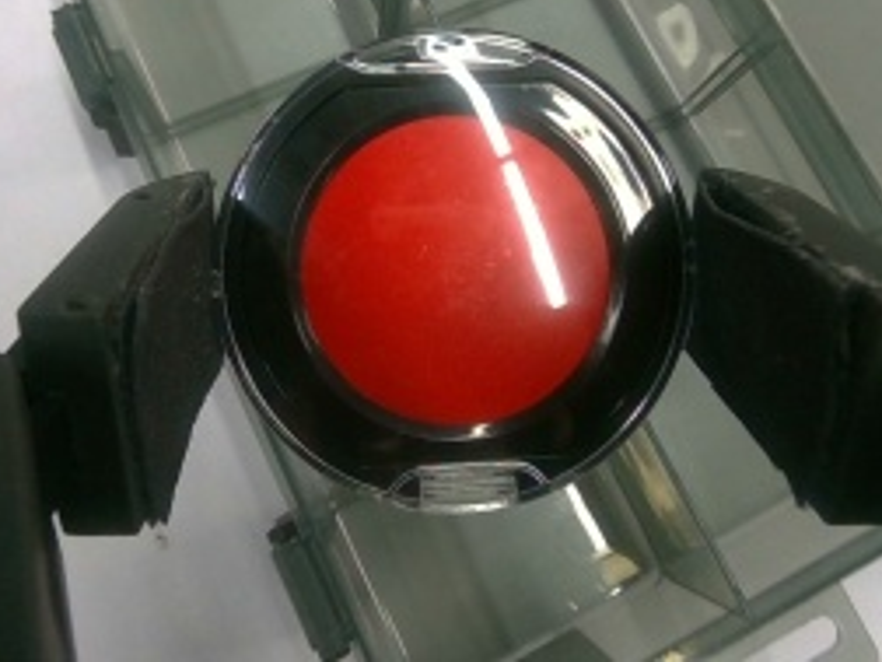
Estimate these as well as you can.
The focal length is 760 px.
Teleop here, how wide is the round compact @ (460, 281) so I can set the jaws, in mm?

55 millimetres

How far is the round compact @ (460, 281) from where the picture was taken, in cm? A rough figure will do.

8 centimetres

